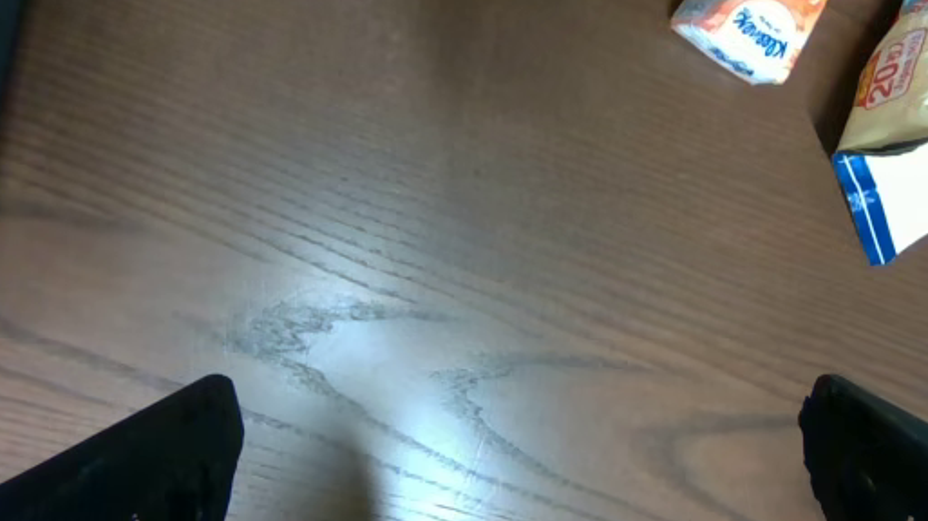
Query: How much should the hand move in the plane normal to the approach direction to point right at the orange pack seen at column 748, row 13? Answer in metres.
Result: right by 0.098, up by 0.035
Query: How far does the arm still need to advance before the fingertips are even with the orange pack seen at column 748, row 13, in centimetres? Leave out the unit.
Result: 18.6
